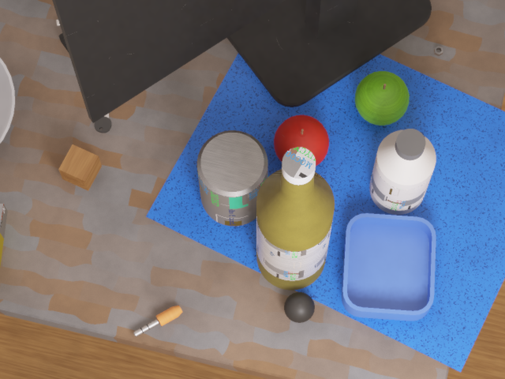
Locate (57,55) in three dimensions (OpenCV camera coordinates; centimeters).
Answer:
(-22.5, -15.5, 158.5)

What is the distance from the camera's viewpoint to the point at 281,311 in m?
1.486

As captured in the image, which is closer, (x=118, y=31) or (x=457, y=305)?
(x=118, y=31)

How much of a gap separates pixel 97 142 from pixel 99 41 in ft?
0.874

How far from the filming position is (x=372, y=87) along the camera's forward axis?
1511 mm

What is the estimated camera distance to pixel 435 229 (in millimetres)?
1514

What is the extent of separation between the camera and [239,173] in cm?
142.0

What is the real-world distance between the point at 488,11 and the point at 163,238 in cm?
46.5

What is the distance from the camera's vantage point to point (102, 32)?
1289 mm

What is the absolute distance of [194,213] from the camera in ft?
4.991

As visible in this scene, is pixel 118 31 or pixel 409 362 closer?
pixel 118 31

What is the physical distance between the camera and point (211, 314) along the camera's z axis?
1485 mm

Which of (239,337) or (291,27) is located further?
(291,27)

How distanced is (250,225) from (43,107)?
275 mm

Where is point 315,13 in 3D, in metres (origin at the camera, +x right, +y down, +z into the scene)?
(0.070, -0.196, 1.532)

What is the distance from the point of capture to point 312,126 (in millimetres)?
1496

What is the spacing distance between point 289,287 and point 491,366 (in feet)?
2.297
